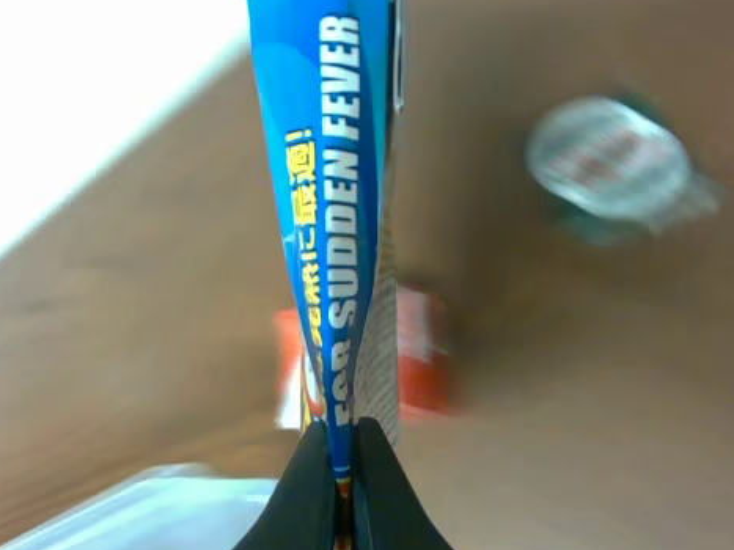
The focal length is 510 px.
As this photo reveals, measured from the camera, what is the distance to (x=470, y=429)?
28.3cm

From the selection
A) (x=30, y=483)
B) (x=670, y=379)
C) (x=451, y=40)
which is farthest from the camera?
(x=30, y=483)

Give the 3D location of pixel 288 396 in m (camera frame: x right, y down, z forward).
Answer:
(-0.053, 0.082, 0.342)

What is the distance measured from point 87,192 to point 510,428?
472 millimetres

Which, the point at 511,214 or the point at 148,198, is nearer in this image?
the point at 511,214

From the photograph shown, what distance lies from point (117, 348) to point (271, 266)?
17.1 centimetres

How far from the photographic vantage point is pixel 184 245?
43.1cm

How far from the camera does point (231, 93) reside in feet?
1.508

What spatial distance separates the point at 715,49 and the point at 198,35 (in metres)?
0.368

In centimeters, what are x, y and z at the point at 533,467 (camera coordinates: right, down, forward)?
(8.5, 9.8, 26.4)

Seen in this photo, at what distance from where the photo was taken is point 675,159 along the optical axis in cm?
25.0

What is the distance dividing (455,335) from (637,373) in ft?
0.310

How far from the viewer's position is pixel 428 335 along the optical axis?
290 millimetres

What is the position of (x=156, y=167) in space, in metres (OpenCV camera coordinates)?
(-0.203, -0.104, 0.481)

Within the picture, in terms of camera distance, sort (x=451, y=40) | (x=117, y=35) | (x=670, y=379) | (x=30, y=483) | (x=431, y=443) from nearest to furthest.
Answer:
(x=670, y=379) < (x=431, y=443) < (x=451, y=40) < (x=117, y=35) < (x=30, y=483)

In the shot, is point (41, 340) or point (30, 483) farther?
point (41, 340)

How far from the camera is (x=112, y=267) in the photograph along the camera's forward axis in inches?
18.44

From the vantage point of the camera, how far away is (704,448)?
235 mm

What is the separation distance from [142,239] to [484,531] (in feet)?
1.216

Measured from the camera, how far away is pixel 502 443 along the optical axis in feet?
0.898

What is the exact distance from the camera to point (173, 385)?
1.287 feet

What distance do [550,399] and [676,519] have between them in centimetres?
7.2

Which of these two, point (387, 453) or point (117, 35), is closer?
point (387, 453)
